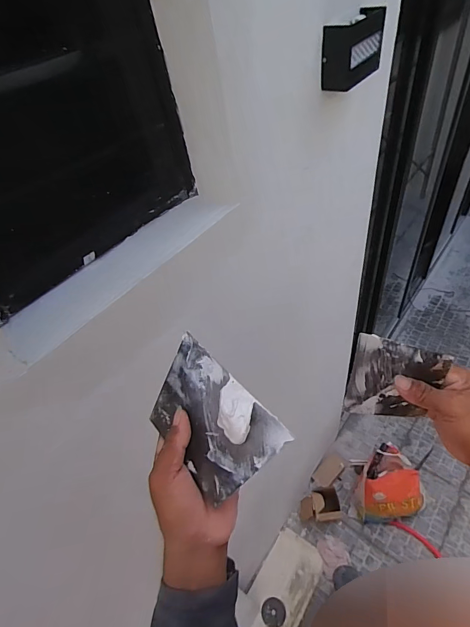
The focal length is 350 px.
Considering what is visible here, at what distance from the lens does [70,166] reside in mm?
431

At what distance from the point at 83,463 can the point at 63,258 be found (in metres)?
0.241

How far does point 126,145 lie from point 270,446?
17.20 inches

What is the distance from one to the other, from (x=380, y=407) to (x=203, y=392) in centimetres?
23.8

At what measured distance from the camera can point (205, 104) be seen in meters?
0.441

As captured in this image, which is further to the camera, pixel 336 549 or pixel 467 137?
pixel 467 137

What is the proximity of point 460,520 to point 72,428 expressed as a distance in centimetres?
214.4

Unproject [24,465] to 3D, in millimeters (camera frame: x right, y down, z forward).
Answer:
(-173, 125, 291)

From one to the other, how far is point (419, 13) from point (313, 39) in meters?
0.747

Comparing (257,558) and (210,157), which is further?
(257,558)

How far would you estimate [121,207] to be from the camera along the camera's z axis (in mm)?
491

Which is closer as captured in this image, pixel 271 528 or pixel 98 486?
pixel 98 486

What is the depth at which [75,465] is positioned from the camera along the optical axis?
0.378 m

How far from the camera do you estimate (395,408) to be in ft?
1.404

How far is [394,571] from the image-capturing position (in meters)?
1.694

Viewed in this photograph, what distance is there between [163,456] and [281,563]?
182.9cm

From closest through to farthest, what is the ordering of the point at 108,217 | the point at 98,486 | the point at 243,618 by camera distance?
the point at 98,486, the point at 108,217, the point at 243,618

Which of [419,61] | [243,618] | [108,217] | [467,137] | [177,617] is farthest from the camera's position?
[467,137]

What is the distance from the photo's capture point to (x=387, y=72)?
760 millimetres

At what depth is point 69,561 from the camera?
39.1 centimetres

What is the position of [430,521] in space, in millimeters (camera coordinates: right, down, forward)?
(1009, 1075, 1789)

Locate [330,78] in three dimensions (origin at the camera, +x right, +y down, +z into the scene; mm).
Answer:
(147, -361, 550)

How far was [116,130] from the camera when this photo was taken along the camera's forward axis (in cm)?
48.3
